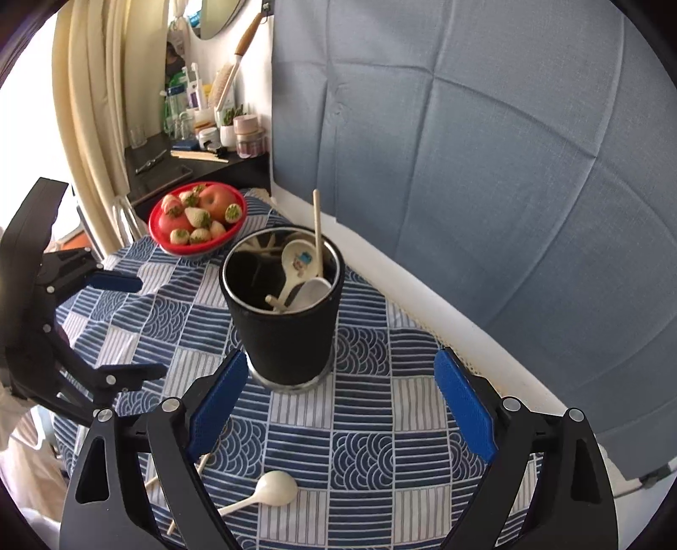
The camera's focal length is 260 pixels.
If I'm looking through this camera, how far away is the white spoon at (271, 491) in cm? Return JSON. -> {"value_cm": 20.0}
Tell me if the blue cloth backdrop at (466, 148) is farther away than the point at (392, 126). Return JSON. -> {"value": false}
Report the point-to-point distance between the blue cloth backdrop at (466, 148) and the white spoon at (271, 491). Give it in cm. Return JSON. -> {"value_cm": 43.8}
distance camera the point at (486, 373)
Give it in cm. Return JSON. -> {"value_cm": 32.7}
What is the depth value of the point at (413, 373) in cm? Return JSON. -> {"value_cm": 32.1}
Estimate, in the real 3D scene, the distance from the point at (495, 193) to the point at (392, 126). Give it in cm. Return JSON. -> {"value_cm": 16.4}
